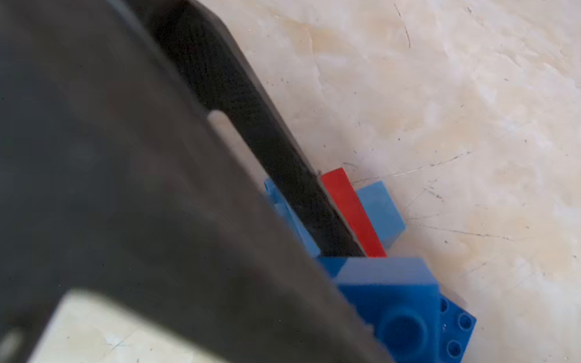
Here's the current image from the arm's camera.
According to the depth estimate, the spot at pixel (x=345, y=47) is 0.321m from the camera.
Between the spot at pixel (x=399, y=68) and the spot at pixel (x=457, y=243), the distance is 0.143m.
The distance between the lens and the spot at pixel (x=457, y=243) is 0.251m.
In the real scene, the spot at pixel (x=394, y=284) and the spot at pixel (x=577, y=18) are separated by 0.438m, point to point.
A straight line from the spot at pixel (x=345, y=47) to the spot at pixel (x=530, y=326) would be 0.237m long.
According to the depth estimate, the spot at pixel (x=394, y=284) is 0.075m from the camera.
